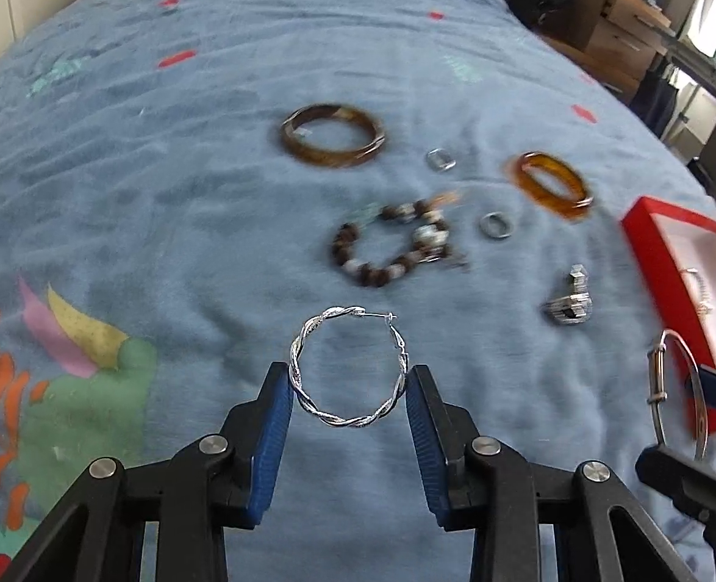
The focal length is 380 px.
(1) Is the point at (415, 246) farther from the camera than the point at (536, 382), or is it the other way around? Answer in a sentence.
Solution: Checking the point at (415, 246) against the point at (536, 382), the farther from the camera turns out to be the point at (415, 246).
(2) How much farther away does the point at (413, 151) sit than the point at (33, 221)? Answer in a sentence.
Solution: Compared with the point at (33, 221), the point at (413, 151) is farther from the lens by 9.3 cm.
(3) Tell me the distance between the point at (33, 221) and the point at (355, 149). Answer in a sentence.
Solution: Measured in 3D, the distance from the point at (33, 221) to the point at (355, 149) is 23.1 cm.
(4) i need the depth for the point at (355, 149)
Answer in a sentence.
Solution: In this image, the depth of the point at (355, 149) is roughly 24.7 cm.
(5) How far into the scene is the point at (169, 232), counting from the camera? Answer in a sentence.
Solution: The camera sees the point at (169, 232) at a depth of 19.2 cm.
